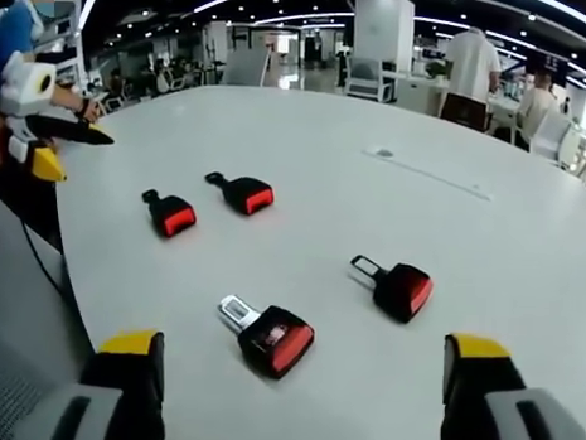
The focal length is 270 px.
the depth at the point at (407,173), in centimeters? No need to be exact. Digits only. 47
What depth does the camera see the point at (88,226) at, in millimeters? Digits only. 345
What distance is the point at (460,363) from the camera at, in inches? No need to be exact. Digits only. 3
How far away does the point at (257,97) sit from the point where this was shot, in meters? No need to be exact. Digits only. 1.12
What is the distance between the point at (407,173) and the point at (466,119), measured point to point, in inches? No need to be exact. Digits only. 96
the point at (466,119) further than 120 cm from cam Yes.
